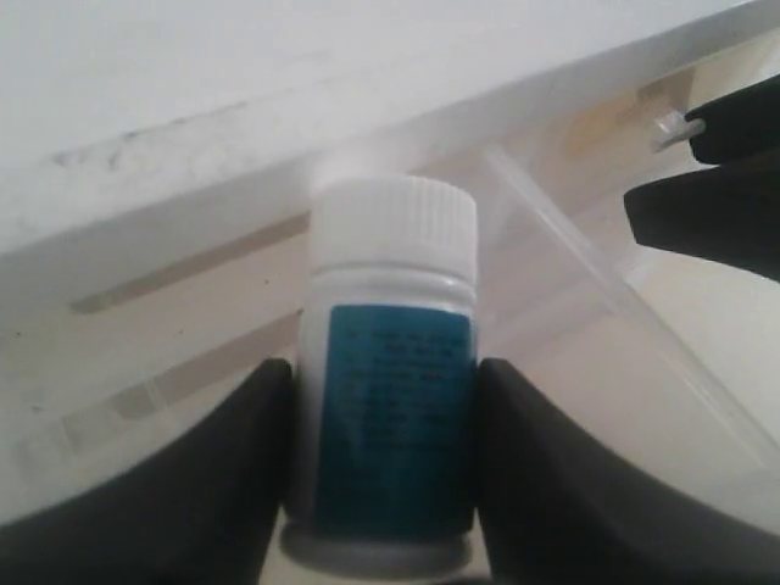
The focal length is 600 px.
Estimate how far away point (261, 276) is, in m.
0.16
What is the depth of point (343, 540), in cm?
9.7
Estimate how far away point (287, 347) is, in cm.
19.8
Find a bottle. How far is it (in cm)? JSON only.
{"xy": [380, 502], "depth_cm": 9.7}
